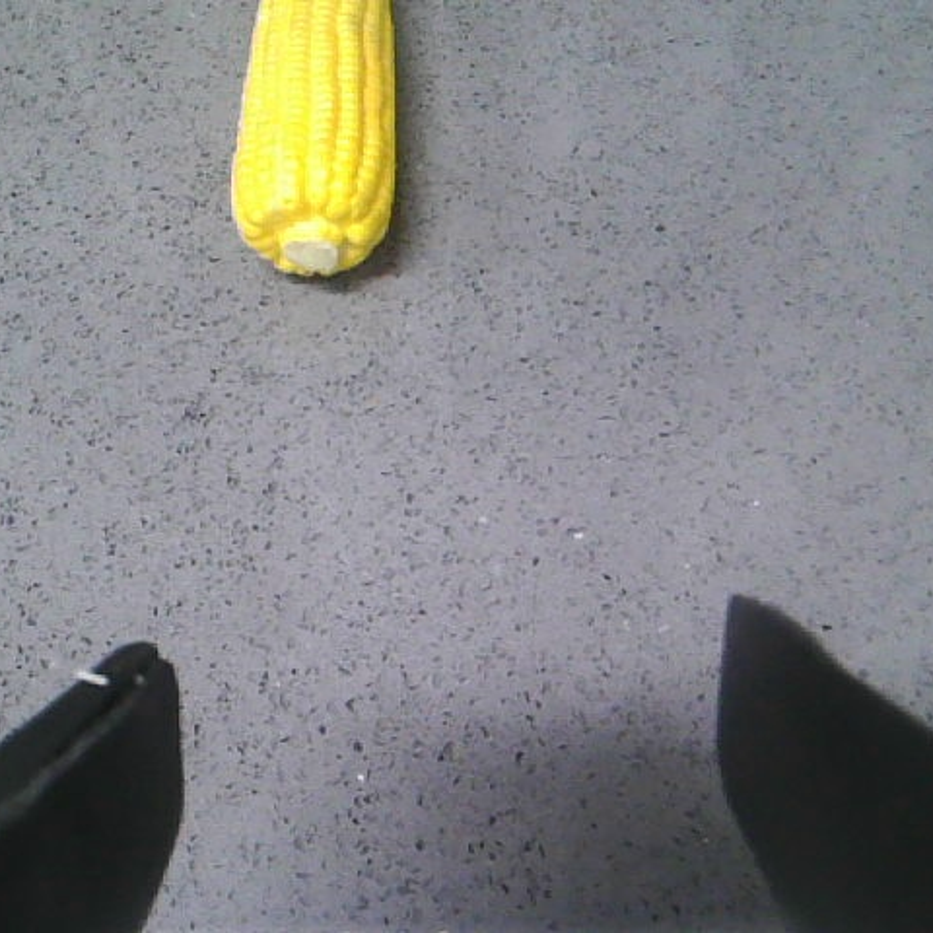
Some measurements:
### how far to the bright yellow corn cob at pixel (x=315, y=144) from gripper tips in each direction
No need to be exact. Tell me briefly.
Estimate: 42 mm left, 54 mm up and 209 mm forward.

